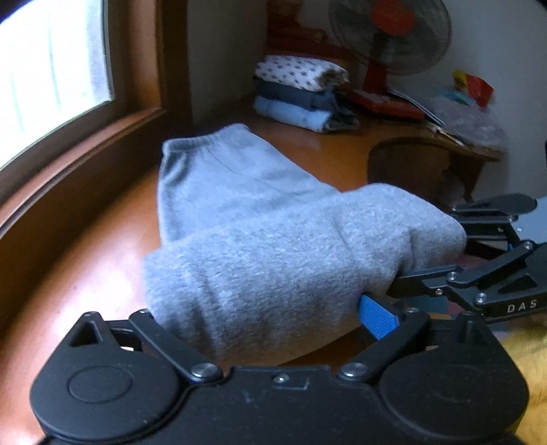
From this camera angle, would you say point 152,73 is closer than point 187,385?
No

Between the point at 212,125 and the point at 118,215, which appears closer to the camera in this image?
the point at 118,215

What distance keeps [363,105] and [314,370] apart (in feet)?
2.819

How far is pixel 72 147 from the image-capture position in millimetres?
335

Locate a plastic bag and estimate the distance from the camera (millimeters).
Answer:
[468, 116], 695 millimeters

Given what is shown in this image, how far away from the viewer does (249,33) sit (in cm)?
71.2

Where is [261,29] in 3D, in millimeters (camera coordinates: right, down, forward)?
(-77, -805, 774)

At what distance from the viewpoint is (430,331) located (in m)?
0.083

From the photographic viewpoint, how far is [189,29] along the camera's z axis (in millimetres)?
444

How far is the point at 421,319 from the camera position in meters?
0.085

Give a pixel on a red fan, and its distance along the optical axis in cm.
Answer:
(386,45), 62.7 cm

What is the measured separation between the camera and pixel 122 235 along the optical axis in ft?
1.012

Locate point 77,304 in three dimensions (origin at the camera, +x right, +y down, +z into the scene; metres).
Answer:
(-0.236, 0.080, 0.223)

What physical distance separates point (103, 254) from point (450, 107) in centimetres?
109.4

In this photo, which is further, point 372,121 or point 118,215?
point 372,121

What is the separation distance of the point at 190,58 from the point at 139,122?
0.237m

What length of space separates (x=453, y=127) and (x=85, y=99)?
3.595ft

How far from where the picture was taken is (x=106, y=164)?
1.150 ft

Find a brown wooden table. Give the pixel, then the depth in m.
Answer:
(85, 267), 0.263 m

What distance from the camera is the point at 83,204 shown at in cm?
32.1
